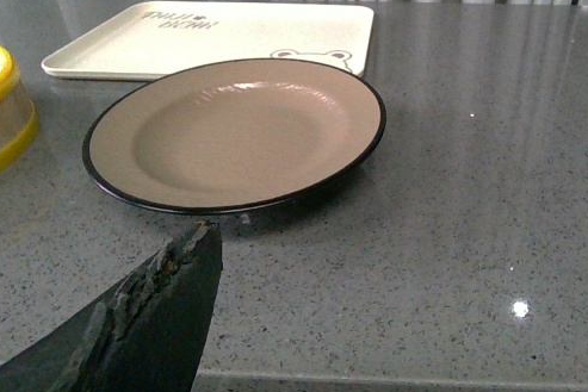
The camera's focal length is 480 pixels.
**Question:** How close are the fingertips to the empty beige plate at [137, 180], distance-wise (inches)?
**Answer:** 10.5

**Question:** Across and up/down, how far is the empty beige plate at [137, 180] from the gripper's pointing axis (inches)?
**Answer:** 6.3 left, 4.7 down

